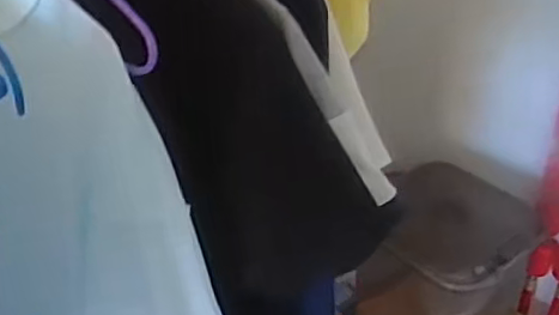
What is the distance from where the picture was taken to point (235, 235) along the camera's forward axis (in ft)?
1.886

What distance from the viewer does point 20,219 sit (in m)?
0.559

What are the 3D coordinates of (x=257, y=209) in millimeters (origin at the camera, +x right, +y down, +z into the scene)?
(-17, 40, 559)

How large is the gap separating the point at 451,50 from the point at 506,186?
10.10 inches

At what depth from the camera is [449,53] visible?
119.6cm

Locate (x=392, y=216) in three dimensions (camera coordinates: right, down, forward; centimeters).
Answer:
(9.4, 4.9, 58.6)

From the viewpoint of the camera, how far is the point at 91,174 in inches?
19.32

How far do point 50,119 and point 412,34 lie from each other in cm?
86.8

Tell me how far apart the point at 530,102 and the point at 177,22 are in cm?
75.8

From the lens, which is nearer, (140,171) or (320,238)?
(140,171)

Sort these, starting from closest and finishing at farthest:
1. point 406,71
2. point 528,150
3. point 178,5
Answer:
point 178,5 < point 528,150 < point 406,71

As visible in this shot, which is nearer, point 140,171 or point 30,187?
point 140,171

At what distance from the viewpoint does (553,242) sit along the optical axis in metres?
1.237

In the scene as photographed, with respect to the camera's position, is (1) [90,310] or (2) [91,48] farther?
(1) [90,310]

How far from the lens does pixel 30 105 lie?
490mm

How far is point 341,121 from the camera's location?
0.533 metres

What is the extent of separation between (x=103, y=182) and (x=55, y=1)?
0.412 feet

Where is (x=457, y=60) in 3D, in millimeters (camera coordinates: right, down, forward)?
(308, -167, 1191)

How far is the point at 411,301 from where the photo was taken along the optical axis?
1.202 metres

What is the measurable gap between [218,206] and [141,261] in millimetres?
86

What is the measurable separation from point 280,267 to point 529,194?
0.729 meters

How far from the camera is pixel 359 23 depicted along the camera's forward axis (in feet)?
2.466

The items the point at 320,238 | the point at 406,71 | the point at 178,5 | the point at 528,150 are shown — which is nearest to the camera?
the point at 178,5
